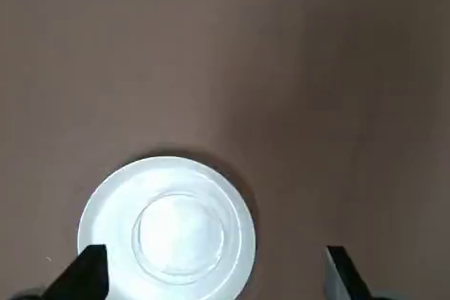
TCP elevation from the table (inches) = 9
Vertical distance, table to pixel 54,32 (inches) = 0
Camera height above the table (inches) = 16
